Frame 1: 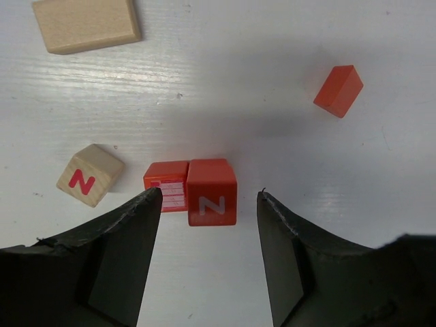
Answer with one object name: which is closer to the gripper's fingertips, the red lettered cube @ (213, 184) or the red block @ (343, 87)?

red lettered cube

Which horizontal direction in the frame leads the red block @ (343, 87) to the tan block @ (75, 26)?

left

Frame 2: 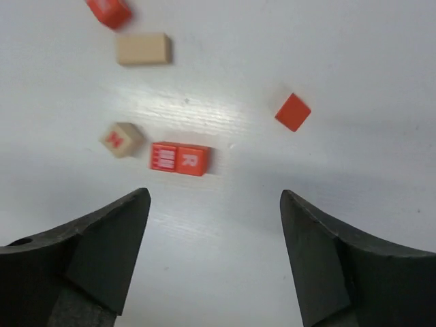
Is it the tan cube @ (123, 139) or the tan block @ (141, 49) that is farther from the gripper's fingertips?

tan block

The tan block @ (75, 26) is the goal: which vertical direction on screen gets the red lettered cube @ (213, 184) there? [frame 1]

up

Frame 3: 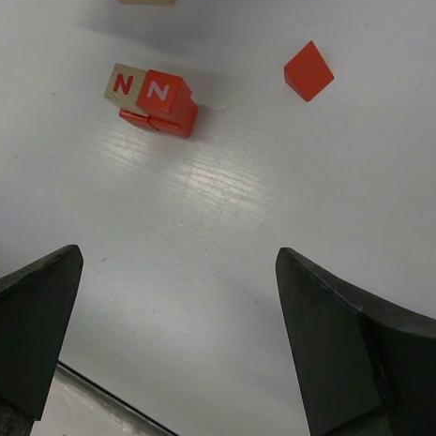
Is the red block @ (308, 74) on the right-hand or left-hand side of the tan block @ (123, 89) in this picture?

right

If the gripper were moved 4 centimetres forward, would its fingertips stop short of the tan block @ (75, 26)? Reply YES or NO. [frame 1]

YES

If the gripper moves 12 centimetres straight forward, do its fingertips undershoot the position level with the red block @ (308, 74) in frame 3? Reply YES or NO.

YES

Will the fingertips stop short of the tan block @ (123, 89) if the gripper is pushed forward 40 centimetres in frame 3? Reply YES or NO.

NO

